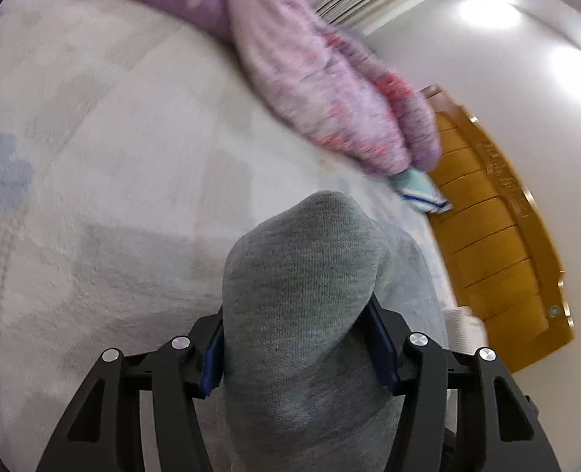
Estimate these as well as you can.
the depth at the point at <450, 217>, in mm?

1055 millimetres

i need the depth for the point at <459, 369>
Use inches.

2.4 inches

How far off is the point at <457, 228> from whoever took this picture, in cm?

101.6 centimetres

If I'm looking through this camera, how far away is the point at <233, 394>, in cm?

8.3 centimetres

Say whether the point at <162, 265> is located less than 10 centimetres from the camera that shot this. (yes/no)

no

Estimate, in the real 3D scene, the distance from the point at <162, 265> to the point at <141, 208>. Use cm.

5.4 centimetres

